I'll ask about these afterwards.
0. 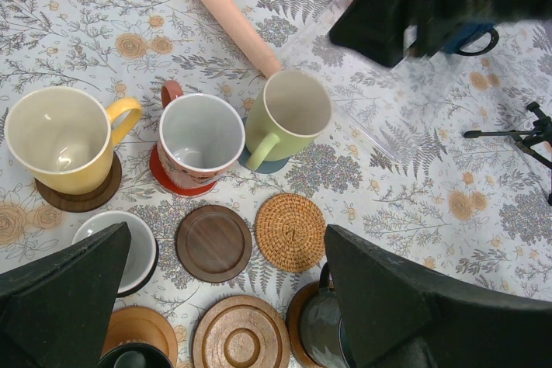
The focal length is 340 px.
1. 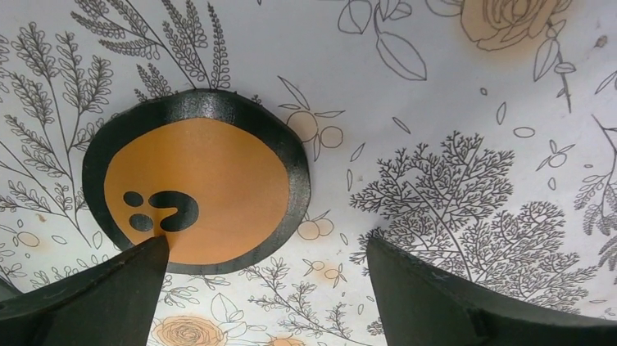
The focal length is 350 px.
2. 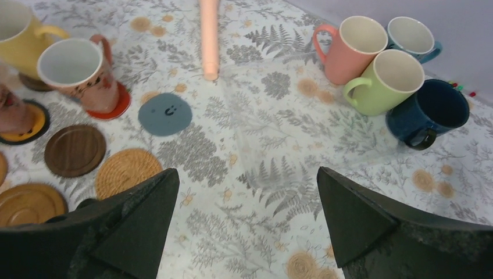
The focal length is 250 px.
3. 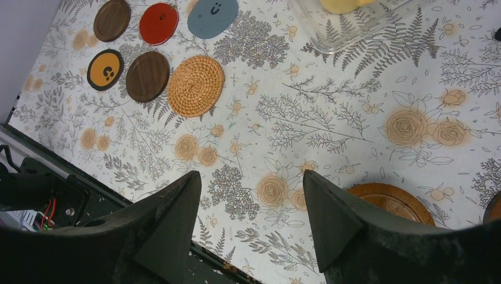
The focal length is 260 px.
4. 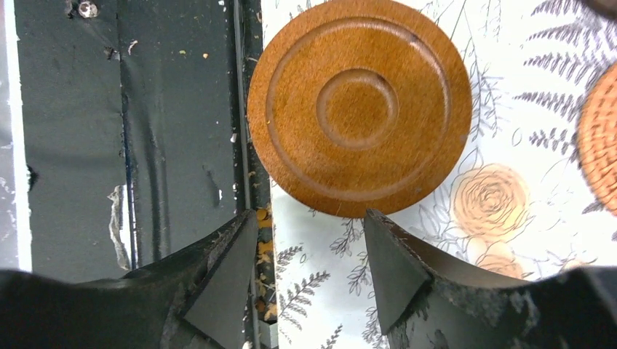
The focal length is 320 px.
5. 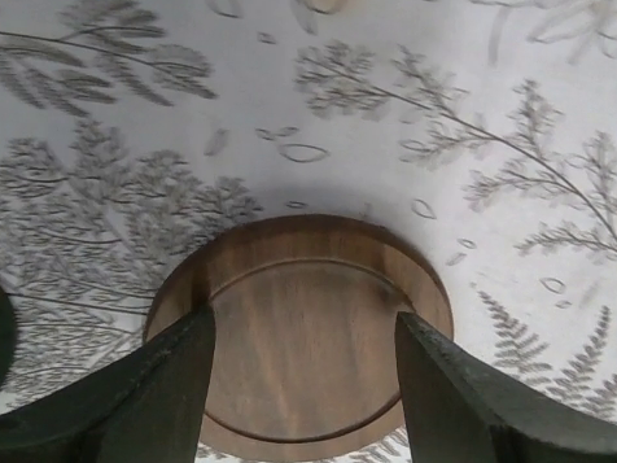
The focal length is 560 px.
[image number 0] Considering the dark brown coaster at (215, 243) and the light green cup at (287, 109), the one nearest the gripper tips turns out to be the dark brown coaster.
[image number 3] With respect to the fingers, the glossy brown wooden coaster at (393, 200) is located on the right.
